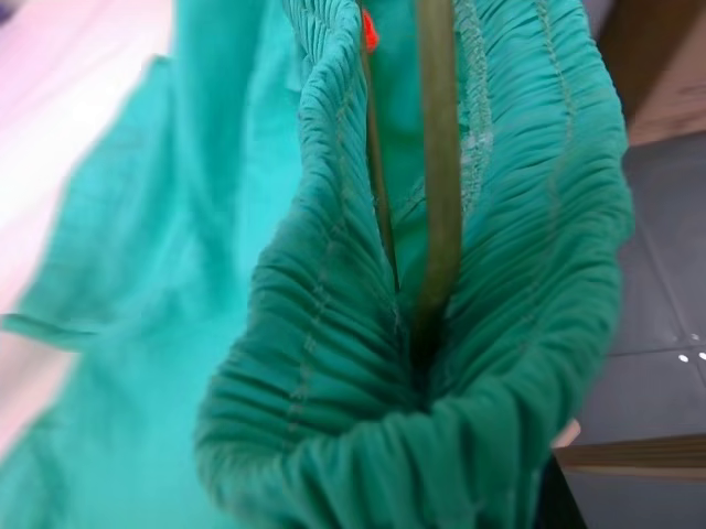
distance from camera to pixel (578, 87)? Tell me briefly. The photo places pixel (578, 87) at a depth of 0.085 metres.
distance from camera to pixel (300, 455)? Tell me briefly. The photo places pixel (300, 455) at a depth of 0.062 metres.
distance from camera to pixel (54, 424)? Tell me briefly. The photo places pixel (54, 424) at a depth of 0.186 metres.
